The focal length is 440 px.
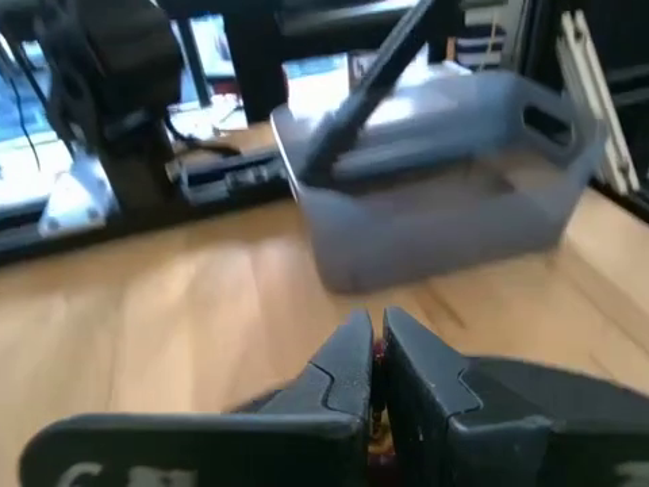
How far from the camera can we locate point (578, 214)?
33.0 centimetres

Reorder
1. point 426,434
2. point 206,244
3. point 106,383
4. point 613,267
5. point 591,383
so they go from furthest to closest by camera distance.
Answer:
point 206,244 → point 613,267 → point 106,383 → point 591,383 → point 426,434

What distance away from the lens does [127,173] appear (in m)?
0.340

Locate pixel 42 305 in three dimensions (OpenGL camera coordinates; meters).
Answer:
(-0.200, -0.044, -0.311)

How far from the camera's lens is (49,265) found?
1.137 feet

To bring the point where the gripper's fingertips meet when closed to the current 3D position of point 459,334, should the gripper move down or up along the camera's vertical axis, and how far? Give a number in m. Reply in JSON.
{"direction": "down", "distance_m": 0.033}

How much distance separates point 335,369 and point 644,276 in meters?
0.285

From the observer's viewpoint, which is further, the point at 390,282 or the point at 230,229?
the point at 230,229

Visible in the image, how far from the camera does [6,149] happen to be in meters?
2.586

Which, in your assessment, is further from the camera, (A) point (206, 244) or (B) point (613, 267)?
(A) point (206, 244)

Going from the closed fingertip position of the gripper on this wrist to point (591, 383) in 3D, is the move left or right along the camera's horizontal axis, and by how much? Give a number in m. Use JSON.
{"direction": "right", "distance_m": 0.122}

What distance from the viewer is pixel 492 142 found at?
1.243ft

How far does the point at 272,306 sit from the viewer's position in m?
0.286

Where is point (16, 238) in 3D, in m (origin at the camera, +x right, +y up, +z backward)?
(-0.244, 0.004, -0.348)

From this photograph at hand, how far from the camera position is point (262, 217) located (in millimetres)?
370

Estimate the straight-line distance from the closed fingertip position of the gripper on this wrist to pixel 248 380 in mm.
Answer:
155

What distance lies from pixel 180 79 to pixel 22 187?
0.236 meters

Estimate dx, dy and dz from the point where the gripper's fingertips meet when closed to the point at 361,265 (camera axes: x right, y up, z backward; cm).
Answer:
(1.1, 0.6, -16.1)

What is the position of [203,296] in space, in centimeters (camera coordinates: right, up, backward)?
(-8.3, -3.7, -30.0)

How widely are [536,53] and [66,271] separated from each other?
0.425 m

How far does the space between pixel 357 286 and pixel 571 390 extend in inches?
5.19

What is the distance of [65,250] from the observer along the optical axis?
35.5 cm

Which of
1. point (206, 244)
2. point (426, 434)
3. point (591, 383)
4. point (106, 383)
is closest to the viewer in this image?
point (426, 434)

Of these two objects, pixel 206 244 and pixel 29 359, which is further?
pixel 206 244

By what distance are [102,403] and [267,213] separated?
0.627 feet

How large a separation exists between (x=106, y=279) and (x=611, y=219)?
380mm

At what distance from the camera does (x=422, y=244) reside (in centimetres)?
26.5
